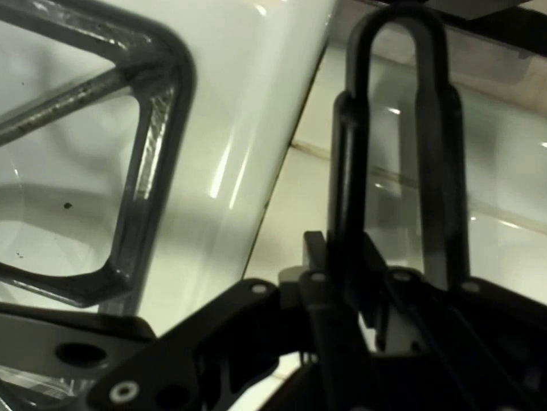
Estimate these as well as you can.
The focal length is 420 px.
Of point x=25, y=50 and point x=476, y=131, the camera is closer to point x=476, y=131.
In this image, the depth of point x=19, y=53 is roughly 0.20 m.
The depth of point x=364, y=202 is 0.14 m.
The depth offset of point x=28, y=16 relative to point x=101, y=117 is -0.04 m.
